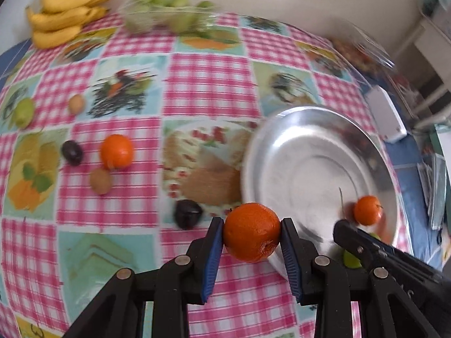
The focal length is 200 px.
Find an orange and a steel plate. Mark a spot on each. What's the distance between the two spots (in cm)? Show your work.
Orange: pixel (252, 227), depth ≈ 10.6 cm
Steel plate: pixel (308, 151), depth ≈ 24.6 cm
Gap in the image plane ≈ 9.2 cm
Depth gap = 24.6 - 10.6 = 14.0 cm
Total distance = √(gap in the image plane² + depth gap²) = √(9.2² + 14.0²) = 16.8 cm
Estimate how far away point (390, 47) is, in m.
0.43
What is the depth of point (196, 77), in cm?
24.1
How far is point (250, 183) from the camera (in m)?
0.17
